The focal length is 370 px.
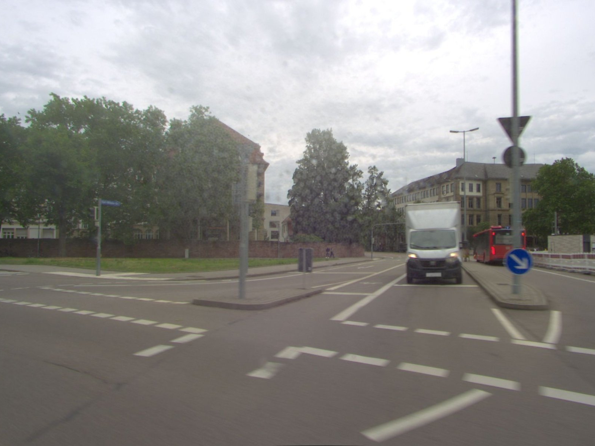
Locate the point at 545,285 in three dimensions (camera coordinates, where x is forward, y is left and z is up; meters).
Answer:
(12.24, -8.66, -2.12)

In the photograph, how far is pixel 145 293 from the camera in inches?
442

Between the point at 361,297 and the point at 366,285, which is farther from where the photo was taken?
the point at 366,285

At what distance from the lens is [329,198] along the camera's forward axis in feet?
218

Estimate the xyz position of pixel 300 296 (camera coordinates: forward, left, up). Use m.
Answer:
(9.92, -0.10, -1.92)

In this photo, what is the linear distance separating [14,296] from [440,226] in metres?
14.2

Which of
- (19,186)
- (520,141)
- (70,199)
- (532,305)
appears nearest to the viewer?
(532,305)

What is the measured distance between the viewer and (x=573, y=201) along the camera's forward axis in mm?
74364

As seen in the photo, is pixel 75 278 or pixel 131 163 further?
pixel 131 163

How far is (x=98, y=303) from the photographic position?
29.8 ft

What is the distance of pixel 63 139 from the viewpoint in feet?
93.9

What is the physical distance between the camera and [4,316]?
7.75 m

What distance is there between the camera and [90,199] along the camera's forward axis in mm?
46412

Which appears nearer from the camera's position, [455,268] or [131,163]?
[455,268]

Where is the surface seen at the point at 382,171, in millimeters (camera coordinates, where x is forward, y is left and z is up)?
(63195, -14818, 8576)

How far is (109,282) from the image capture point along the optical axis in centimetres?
1499

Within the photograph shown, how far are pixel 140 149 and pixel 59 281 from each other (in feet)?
109

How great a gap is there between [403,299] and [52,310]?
8.33m

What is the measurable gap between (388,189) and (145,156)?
38.9 meters

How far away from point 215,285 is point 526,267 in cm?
1047

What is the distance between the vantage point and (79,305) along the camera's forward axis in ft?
29.2

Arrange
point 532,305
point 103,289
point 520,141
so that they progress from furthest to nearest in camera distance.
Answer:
point 103,289 → point 520,141 → point 532,305

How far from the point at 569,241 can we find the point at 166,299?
41699 millimetres
